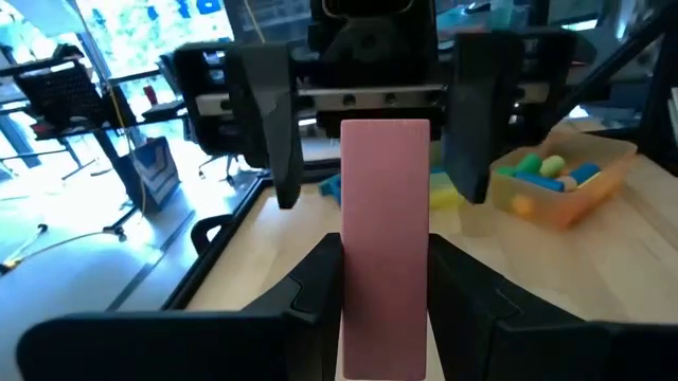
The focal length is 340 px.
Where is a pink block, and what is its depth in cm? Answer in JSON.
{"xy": [385, 144], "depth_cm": 9.1}
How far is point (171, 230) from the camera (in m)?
2.457
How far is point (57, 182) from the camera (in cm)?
353.5
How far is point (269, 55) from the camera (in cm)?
14.0
